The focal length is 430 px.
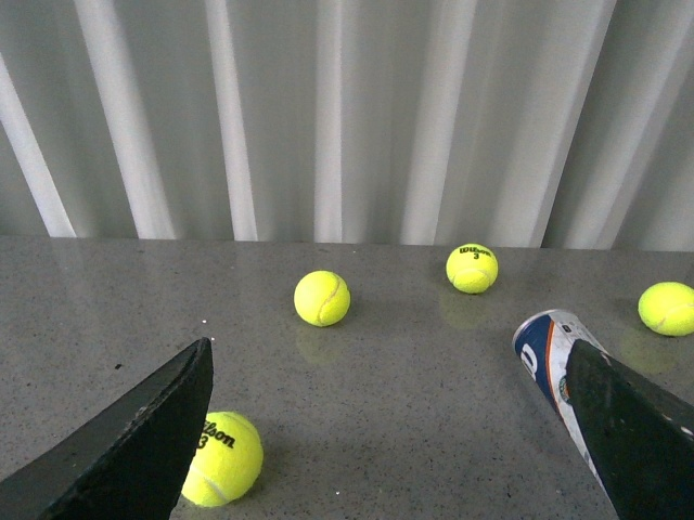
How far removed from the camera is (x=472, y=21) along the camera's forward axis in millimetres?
537

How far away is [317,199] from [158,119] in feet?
0.828

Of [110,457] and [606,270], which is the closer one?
[110,457]

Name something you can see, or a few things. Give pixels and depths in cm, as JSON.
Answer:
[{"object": "pale curtain", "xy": [325, 109], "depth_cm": 60.5}, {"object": "plain ball", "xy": [321, 298], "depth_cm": 49.6}, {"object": "Wilson ball", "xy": [222, 458], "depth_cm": 30.9}, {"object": "tennis can", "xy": [545, 349], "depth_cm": 38.2}]

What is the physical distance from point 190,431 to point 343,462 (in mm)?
317

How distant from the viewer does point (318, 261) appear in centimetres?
66.6

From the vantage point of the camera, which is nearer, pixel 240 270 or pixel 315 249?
pixel 240 270

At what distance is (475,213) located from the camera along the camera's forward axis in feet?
2.335

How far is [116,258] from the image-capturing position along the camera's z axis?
643mm

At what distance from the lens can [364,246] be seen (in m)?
0.716

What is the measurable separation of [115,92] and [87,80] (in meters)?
0.052

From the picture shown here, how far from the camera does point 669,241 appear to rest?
72.6 centimetres

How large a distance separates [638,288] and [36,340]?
0.801 metres

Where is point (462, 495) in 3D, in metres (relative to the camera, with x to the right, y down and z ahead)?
(0.095, 0.188, 0.352)

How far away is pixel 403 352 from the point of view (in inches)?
19.63

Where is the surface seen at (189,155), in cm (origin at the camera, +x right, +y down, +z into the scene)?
(-23.7, -16.7, 65.1)

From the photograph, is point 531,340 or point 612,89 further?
point 612,89

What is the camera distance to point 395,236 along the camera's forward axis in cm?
72.8
